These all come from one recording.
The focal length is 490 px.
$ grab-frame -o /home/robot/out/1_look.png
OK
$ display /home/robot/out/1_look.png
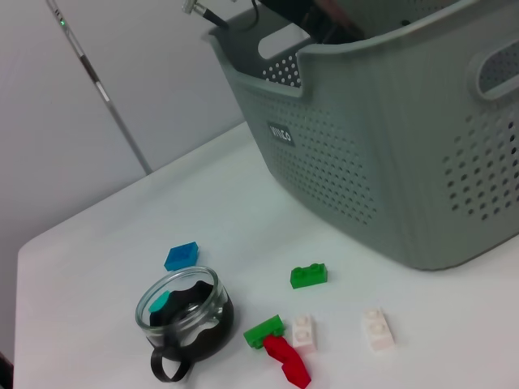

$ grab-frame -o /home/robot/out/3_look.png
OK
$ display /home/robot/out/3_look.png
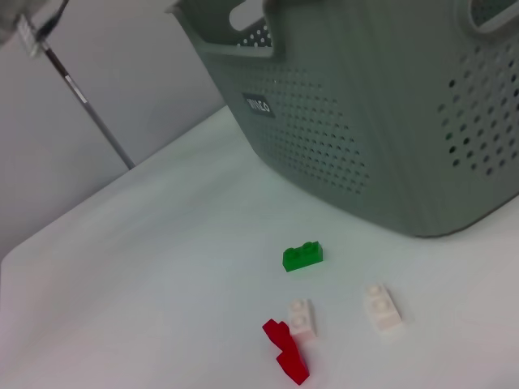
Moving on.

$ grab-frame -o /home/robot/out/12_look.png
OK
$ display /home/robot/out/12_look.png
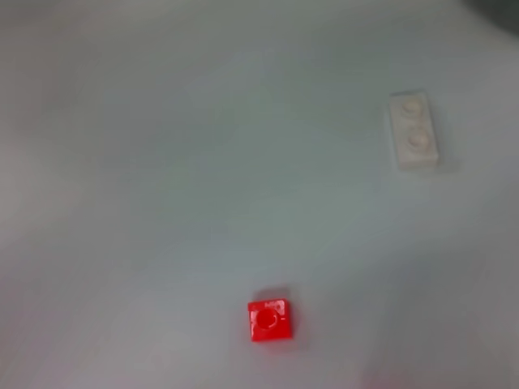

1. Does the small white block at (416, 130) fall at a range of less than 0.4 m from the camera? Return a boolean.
true
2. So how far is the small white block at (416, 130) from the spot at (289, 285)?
The distance is about 0.086 m.
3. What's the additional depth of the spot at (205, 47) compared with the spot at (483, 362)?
My estimate is 0.067 m.
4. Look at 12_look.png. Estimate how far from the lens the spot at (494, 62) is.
About 0.227 m from the camera.
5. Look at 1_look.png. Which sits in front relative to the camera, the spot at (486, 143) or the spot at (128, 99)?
Going with the spot at (486, 143).
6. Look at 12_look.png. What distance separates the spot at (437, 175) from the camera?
0.215 m.
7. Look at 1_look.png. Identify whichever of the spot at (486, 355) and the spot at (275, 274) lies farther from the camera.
I'd go with the spot at (275, 274).
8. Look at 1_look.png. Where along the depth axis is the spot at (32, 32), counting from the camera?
Its depth is about 0.722 m.
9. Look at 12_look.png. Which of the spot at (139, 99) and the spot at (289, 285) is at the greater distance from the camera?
Farther: the spot at (139, 99)
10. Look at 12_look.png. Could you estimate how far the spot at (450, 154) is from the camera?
0.217 m, roughly.
